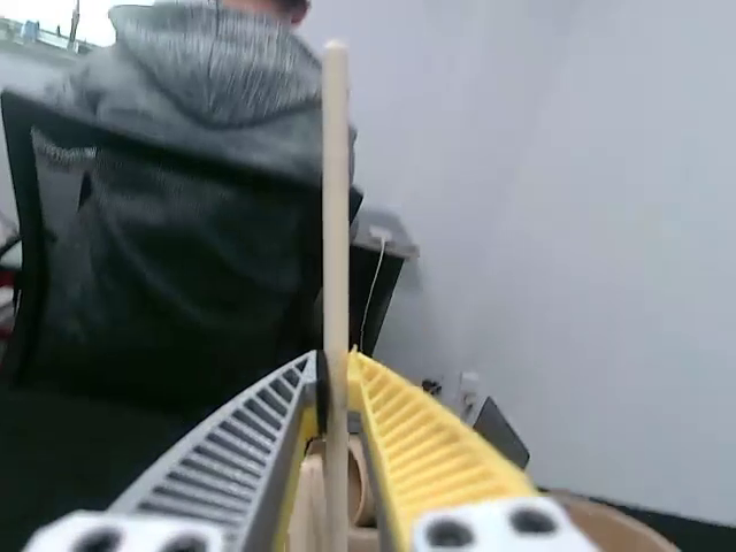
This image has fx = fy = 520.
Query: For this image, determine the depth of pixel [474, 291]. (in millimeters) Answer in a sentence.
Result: In this image, the depth of pixel [474, 291] is roughly 1553 millimeters.
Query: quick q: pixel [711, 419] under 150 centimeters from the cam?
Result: yes
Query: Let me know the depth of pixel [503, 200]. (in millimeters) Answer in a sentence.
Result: The range from the camera to pixel [503, 200] is 1501 millimeters.
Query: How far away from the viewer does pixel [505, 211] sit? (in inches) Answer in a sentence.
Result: The distance from the camera to pixel [505, 211] is 57.8 inches.
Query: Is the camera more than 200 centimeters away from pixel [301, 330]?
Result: no
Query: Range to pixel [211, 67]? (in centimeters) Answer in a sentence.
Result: The distance from the camera to pixel [211, 67] is 70.5 centimeters.
